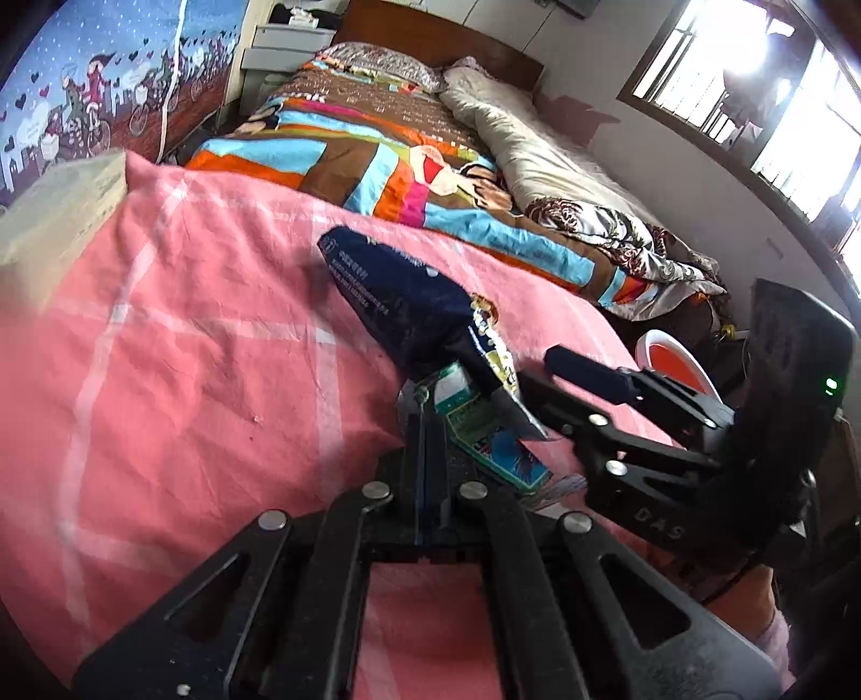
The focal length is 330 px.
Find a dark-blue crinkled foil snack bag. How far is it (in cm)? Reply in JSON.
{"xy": [425, 322], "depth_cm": 13.9}
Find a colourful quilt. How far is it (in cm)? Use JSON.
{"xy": [360, 139], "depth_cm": 43.5}
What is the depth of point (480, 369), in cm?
12.9
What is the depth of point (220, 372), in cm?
11.5
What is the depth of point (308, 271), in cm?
16.8
